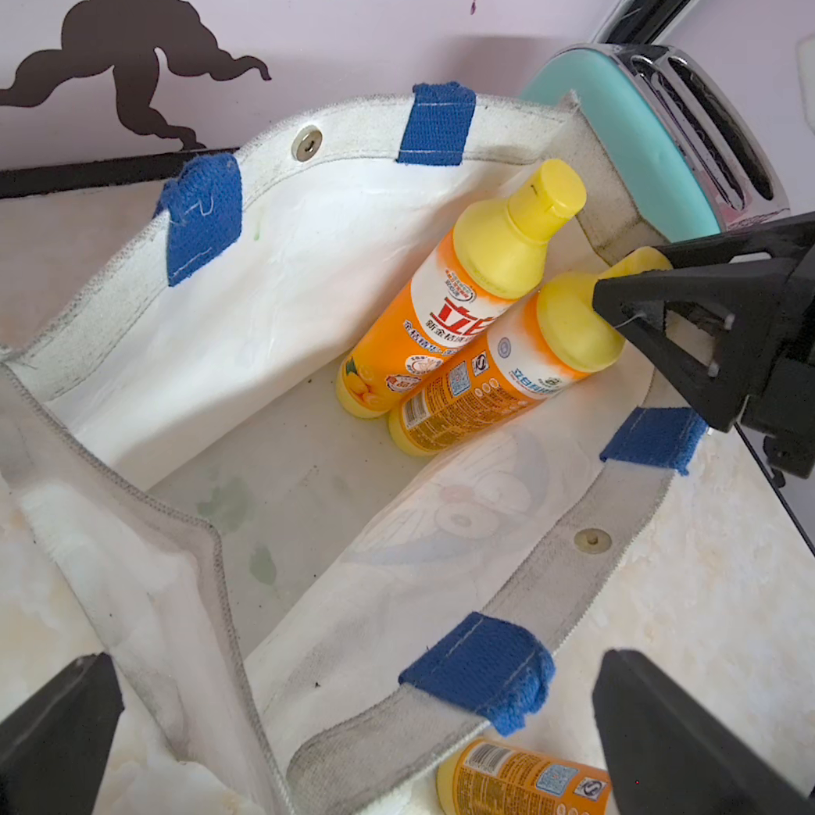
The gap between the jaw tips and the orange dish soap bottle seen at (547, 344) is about 230 millimetres.
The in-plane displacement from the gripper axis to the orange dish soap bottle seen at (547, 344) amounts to 107 millimetres right and 21 millimetres down.
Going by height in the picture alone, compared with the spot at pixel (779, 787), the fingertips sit higher.
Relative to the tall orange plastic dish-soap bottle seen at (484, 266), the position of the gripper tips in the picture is lower.
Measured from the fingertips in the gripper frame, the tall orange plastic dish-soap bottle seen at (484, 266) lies 70 millimetres right, 18 millimetres up and 208 millimetres forward.
